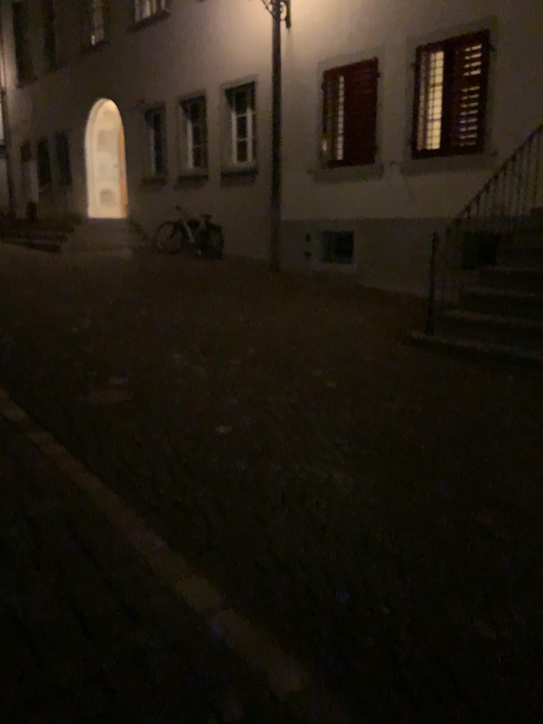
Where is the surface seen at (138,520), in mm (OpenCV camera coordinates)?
(-591, 746, 2732)

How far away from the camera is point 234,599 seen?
2.25 metres

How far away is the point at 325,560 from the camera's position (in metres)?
2.52

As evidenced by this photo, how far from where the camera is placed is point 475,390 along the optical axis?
15.5 ft

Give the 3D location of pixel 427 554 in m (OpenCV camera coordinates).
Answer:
(0.67, 0.85, 2.59)

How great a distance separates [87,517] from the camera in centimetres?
272

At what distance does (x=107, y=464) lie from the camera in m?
3.25

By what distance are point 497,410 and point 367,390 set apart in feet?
3.06

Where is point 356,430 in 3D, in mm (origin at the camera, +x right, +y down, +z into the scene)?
(545, 481, 3863)

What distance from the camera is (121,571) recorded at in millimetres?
2369

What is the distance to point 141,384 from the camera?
14.9ft

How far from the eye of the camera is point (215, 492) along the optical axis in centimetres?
303

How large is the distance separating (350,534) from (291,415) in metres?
1.39

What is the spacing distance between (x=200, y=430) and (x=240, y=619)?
1.71 metres

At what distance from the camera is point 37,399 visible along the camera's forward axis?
4.17 m

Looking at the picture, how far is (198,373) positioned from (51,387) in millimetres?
1109
